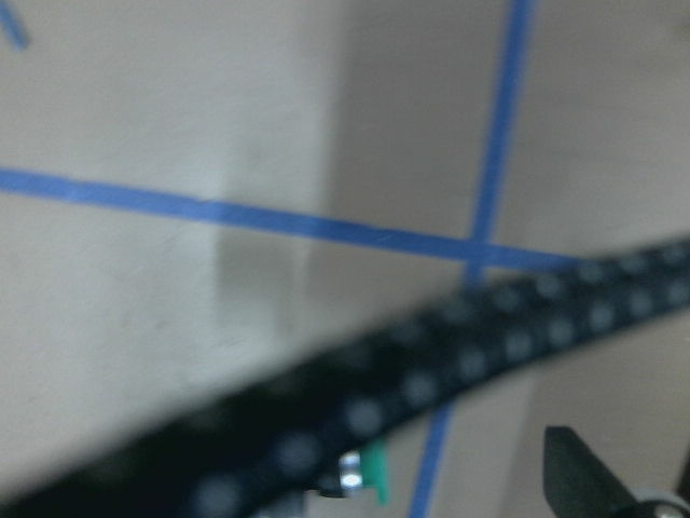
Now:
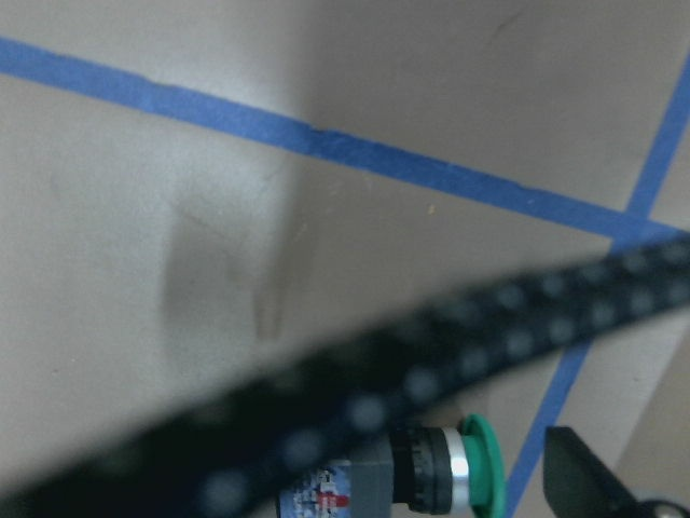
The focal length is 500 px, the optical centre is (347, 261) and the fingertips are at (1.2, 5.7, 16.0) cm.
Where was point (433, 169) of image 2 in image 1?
[295, 222]
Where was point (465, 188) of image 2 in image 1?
[323, 233]
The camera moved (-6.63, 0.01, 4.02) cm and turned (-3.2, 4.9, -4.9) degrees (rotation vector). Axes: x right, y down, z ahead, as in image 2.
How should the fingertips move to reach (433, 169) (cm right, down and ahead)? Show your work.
In image 1: (295, 222)
Lens distortion: small
Corrected for the turn = (295, 222) rotated by (3.2, -4.9, 4.9) degrees = (256, 187)
Shift in x = 256 - 433 = -177 px
Pixels from centre = 256 - 347 = -91 px
Depth = (focal length * move right - pixels from centre * move ahead) / shift = (500 * (-6.63) - (-91) * 4.02) / (-177) = (-3315 - (-365.82)) / (-177) = -2949.18 / (-177) = 16.7 cm
Right of the camera = (x - centre x) * depth / focal length = (433 - 347) * 16.7 / 500 = 2.9 cm
Down from the camera = (y - centre y) * depth / focal length = (169 - 261) * 16.7 / 500 = -3.1 cm
Offset = (right, down, depth) - fingertips = (2.9, -3.1, 16.7) - (1.2, 5.7, 16.0) = (1.7, -8.8, 0.7) cm
If I closed now, would that point be between the fingertips? no
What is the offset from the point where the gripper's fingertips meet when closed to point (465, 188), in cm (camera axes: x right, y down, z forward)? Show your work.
In image 1: (323, 233)
Lens distortion: small
Corrected for the turn = (323, 233) rotated by (3.2, -4.9, 4.9) degrees = (283, 201)
Shift in x = 283 - 465 = -182 px
Pixels from centre = 283 - 347 = -64 px
Depth = (focal length * move right - pixels from centre * move ahead) / shift = (500 * (-6.63) - (-64) * 4.02) / (-182) = (-3315 - (-257.28)) / (-182) = -3057.72 / (-182) = 16.8 cm
Right of the camera = (x - centre x) * depth / focal length = (465 - 347) * 16.8 / 500 = 4.0 cm
Down from the camera = (y - centre y) * depth / focal length = (188 - 261) * 16.8 / 500 = -2.5 cm
Offset = (right, down, depth) - fingertips = (4.0, -2.5, 16.8) - (1.2, 5.7, 16.0) = (2.8, -8.2, 0.8) cm
If I closed now, would that point be between the fingertips? no
